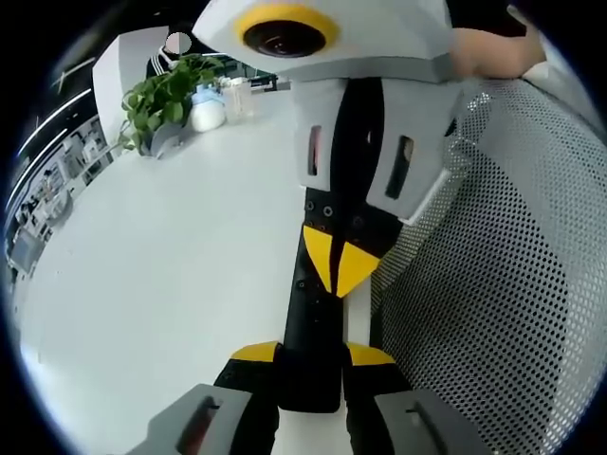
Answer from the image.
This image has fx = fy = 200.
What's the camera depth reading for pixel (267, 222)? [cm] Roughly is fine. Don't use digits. twenty-one centimetres
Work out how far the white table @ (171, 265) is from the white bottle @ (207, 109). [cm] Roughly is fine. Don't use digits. fifty centimetres
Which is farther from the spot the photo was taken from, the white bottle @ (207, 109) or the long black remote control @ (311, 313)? the white bottle
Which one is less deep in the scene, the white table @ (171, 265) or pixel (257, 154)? the white table @ (171, 265)
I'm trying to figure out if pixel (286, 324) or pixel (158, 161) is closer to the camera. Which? pixel (286, 324)
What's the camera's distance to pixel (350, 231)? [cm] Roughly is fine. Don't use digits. eleven centimetres
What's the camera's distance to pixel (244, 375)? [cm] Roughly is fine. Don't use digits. seven centimetres
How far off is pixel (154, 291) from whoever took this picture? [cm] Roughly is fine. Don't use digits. fifteen centimetres
